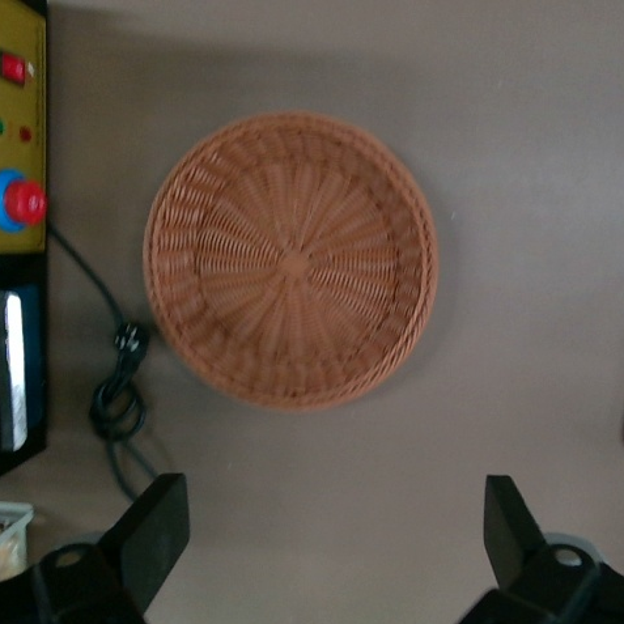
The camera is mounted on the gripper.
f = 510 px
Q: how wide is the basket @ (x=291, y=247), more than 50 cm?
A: No.
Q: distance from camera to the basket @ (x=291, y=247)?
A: 53.8 cm.
